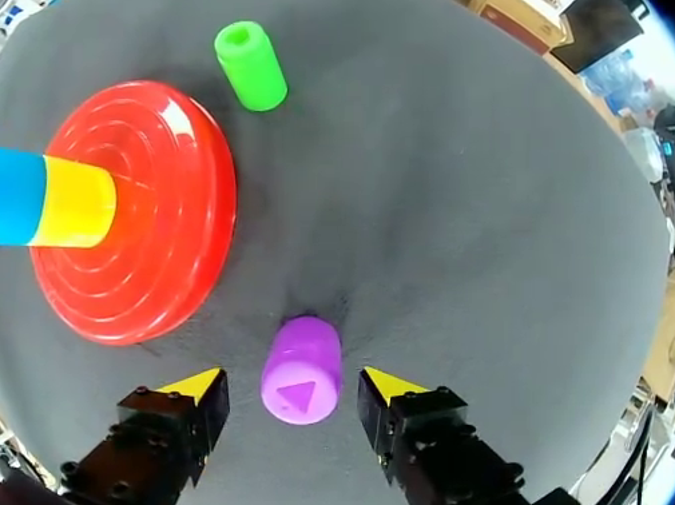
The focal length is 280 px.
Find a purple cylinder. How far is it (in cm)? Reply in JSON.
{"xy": [301, 374], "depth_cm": 9.6}
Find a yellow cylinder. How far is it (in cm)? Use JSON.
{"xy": [79, 210], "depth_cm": 10.6}
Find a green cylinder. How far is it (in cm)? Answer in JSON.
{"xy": [242, 46], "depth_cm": 8.9}
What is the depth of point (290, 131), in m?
0.140
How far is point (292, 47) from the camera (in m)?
0.133
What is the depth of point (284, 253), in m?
0.147
